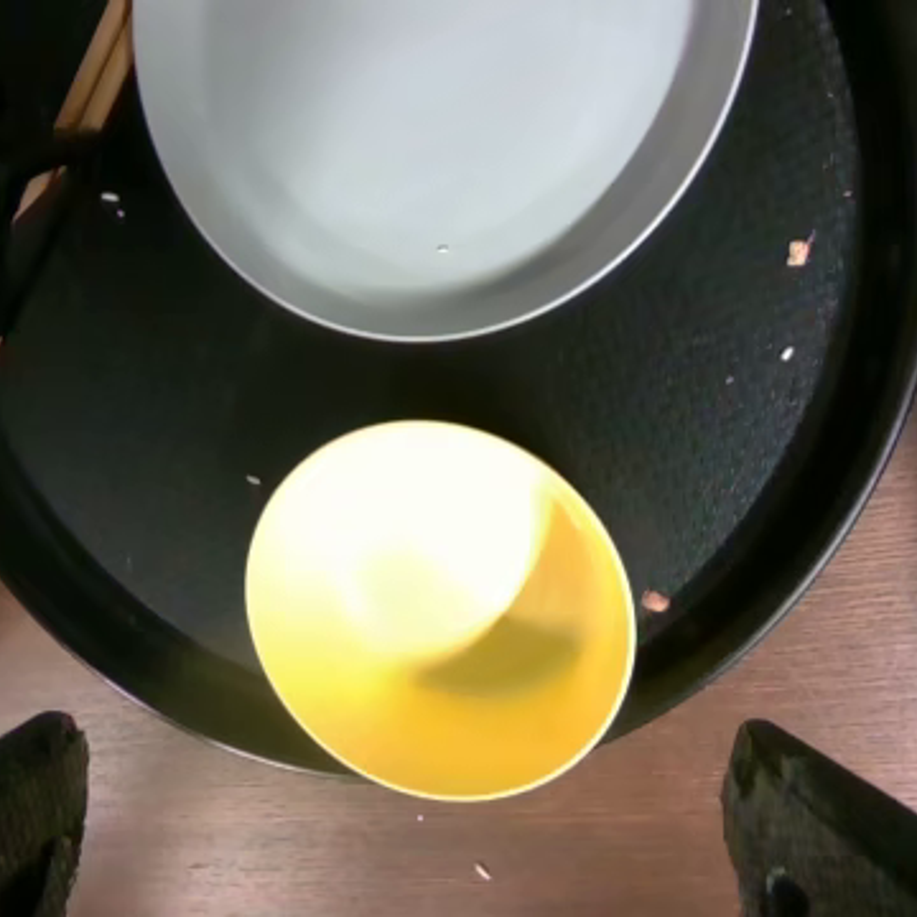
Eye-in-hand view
Measured only along the gripper's pointing direction, how far away from the fingertips is the yellow bowl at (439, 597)? Reply in plain English.
Answer:
Roughly 0.173 metres ahead of the tips.
Should the TCP slide left or right to align with the yellow bowl? Reply in plain English.
Answer:
Should be right.
